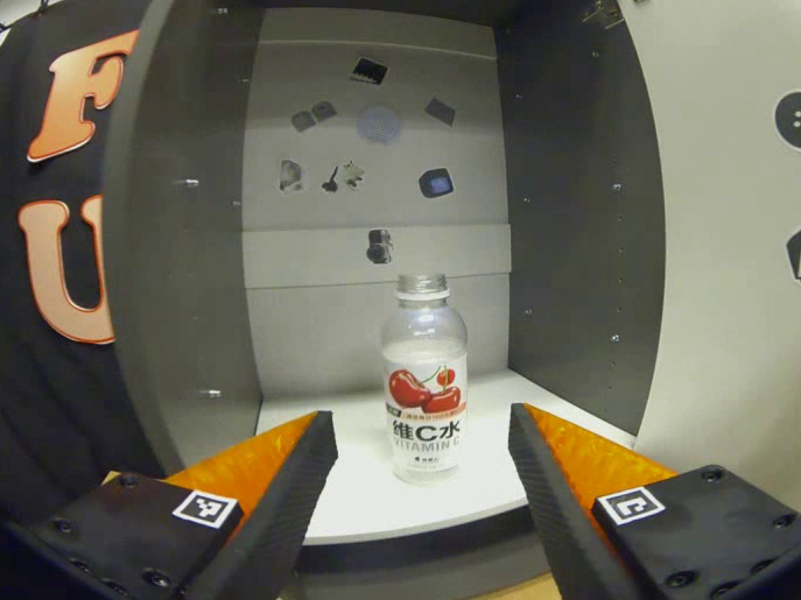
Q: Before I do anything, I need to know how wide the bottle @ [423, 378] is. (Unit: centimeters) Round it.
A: 6
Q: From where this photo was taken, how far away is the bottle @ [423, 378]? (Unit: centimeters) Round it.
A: 24
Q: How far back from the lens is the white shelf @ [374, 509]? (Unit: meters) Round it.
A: 0.22
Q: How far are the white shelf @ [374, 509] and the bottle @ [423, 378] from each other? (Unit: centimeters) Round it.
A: 14
